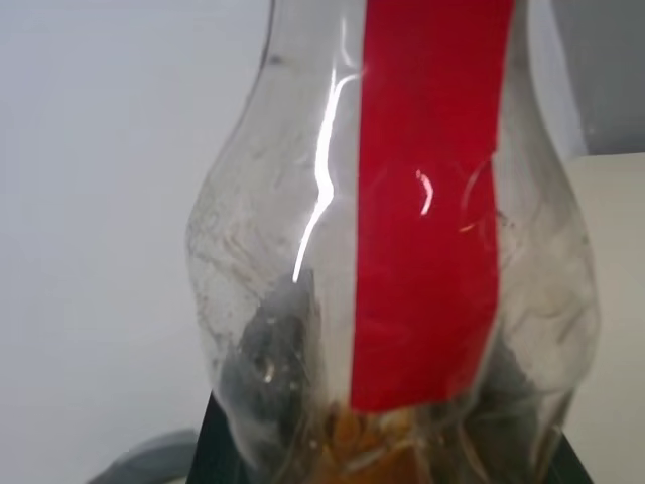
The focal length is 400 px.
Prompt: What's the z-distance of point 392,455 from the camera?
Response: 63 mm

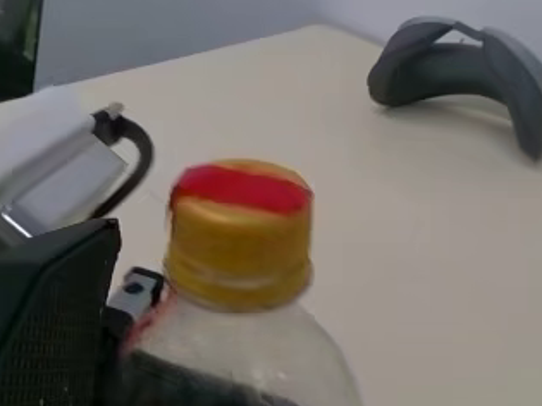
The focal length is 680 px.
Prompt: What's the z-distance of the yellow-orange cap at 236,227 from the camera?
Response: 124 mm

